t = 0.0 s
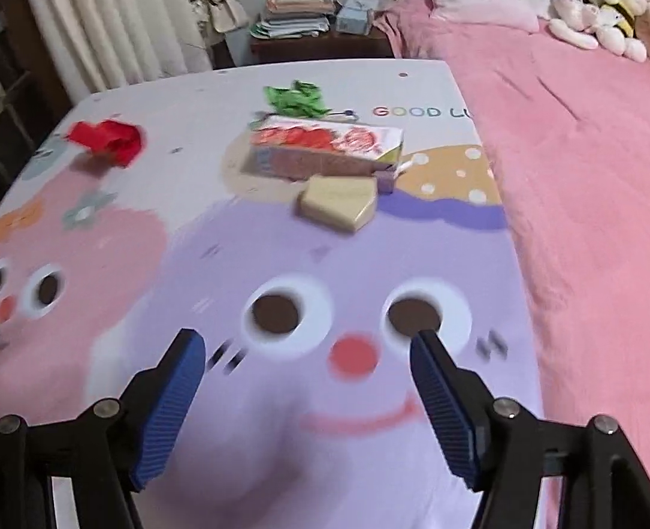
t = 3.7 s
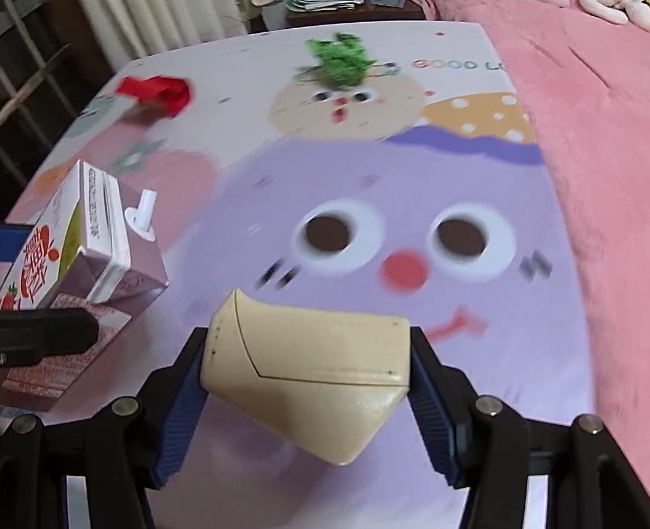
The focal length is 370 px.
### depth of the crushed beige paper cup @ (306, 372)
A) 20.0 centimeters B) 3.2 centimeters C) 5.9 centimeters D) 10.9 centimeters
D)

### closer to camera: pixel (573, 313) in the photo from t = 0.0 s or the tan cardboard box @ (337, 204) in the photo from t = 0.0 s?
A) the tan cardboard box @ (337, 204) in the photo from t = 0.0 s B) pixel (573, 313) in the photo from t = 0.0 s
A)

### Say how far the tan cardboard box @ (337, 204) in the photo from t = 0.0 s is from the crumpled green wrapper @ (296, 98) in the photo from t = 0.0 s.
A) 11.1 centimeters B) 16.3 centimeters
B)

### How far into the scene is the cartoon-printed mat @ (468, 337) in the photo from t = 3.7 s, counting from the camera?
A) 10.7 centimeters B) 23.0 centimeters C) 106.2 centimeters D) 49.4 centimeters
B)

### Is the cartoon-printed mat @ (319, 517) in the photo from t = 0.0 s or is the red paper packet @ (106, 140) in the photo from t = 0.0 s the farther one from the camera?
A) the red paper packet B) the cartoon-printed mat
A)

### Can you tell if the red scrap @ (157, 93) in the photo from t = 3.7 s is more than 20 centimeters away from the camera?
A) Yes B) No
A)

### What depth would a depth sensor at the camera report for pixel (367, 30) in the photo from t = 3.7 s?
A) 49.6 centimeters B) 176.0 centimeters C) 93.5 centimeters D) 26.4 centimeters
A)

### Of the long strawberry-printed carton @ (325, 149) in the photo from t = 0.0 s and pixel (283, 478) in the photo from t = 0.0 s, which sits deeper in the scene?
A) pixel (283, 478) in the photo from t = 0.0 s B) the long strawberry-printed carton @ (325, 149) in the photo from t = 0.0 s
B)

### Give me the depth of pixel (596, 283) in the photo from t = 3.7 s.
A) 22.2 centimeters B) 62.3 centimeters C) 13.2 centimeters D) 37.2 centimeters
D)

